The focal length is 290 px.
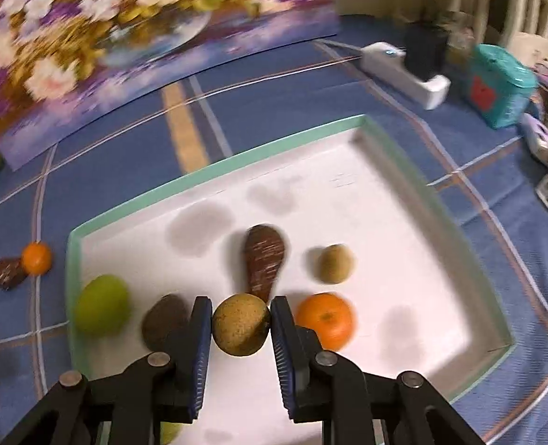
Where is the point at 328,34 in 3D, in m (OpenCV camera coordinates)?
(0.096, -0.295, 0.379)

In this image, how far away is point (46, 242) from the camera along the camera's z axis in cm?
23.9

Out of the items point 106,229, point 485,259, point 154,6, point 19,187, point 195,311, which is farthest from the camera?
point 19,187

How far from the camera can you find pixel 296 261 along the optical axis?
208 millimetres

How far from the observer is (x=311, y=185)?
0.788 ft

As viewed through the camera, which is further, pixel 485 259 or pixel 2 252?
pixel 2 252

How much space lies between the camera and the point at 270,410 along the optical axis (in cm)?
15.6

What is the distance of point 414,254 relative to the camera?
20.0 cm

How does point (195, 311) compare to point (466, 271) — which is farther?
point (466, 271)

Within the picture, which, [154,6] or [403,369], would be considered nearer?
[403,369]

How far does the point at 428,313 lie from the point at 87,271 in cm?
27.7

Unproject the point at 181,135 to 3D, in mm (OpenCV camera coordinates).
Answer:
(-96, -92, 283)

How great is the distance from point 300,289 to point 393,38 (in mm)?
441

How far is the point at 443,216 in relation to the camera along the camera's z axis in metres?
0.189

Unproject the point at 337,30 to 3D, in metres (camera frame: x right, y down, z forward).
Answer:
(0.110, -0.303, 0.378)

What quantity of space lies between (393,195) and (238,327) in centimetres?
17.8

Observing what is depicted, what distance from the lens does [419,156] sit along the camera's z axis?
9.68 inches

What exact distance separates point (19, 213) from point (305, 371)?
0.394m

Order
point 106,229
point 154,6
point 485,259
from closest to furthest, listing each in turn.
point 485,259, point 106,229, point 154,6

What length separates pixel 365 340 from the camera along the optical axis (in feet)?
0.572

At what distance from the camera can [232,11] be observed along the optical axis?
12.29 inches

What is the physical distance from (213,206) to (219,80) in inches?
7.81

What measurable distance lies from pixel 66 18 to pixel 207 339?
1.340 ft
